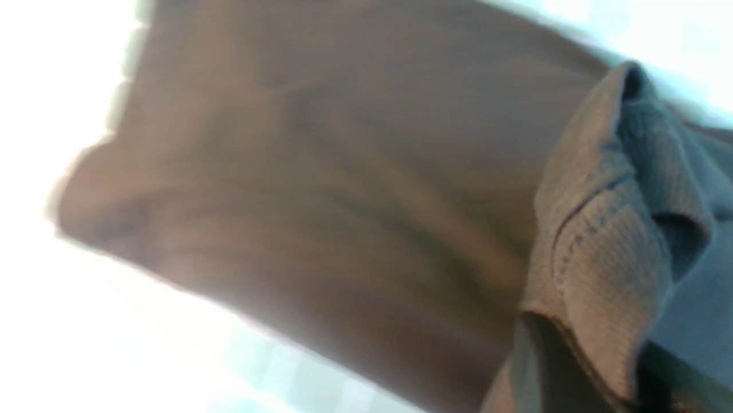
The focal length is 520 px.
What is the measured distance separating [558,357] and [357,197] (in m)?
0.223

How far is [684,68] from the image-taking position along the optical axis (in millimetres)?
285

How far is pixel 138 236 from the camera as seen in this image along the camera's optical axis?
1.134 ft

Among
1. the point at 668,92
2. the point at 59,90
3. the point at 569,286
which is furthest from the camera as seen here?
the point at 59,90

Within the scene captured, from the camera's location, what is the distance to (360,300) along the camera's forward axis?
300 mm

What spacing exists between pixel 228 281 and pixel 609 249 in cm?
27.2

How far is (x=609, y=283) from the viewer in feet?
0.305

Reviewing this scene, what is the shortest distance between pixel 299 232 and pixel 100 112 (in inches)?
6.73

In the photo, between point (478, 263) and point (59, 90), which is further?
point (59, 90)

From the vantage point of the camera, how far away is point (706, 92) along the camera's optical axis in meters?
0.282

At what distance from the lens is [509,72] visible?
0.951 ft

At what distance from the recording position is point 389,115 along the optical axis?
0.309 meters

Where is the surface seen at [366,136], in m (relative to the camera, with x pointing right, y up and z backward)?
(-0.006, 0.048, -0.310)

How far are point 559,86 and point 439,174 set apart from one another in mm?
80

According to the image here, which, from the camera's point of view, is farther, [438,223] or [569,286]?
[438,223]

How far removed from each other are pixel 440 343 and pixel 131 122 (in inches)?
9.78

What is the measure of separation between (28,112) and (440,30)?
0.975 feet

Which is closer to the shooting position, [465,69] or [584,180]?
[584,180]

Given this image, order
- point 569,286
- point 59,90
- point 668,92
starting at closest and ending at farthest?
point 569,286
point 668,92
point 59,90

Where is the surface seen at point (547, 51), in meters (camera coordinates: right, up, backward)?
(0.093, 0.090, -0.285)

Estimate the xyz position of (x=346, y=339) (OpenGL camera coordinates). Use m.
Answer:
(-0.018, -0.073, -0.306)

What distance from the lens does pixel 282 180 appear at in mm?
321

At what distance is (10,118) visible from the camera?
37.6 cm
